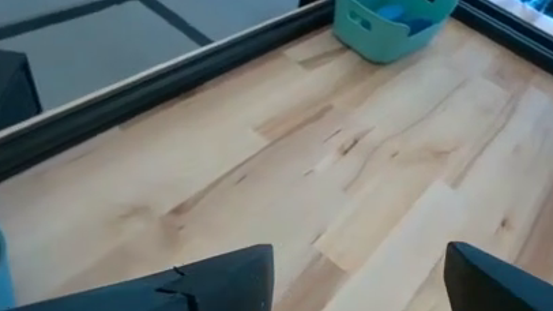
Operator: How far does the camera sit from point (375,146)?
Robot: 42.4 centimetres
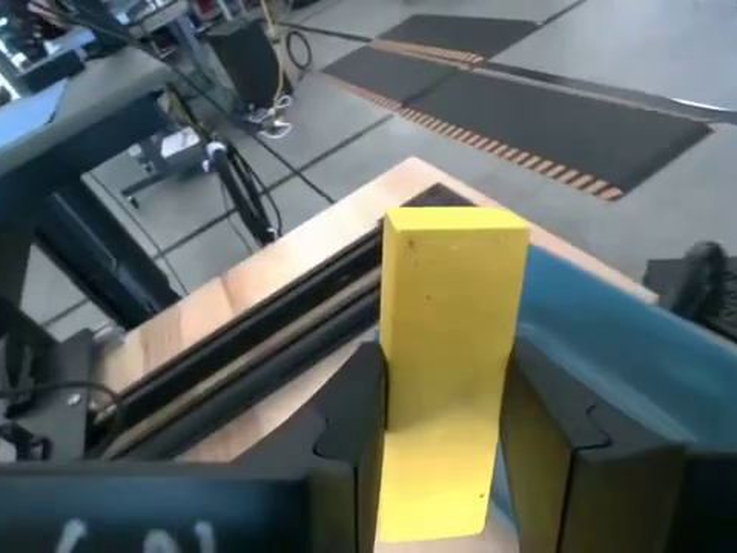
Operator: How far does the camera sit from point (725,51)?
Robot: 202.2 centimetres
